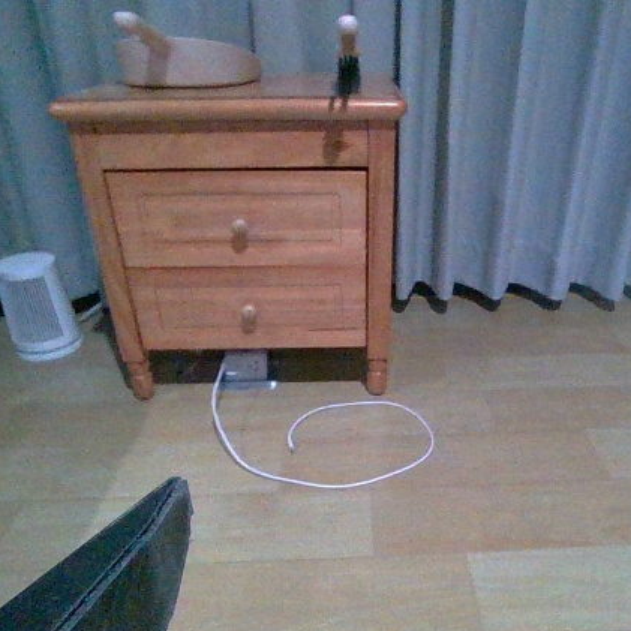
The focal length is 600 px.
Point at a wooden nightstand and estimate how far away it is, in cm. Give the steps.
Location: (239, 203)
Edges: (94, 239), (391, 233)
Span in the image = √((391 - 94)² + (239 - 233)²) = 297 px
Real span ≈ 45.7 cm
Depth = focal length × real span / span in the image = 600 × 45.7 / 297 = 92.3 cm
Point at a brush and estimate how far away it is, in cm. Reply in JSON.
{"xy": [348, 66], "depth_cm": 85.8}
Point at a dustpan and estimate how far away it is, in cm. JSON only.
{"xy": [156, 60], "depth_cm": 85.9}
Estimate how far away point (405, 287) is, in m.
1.23
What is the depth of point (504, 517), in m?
0.84
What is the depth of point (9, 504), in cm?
85.7
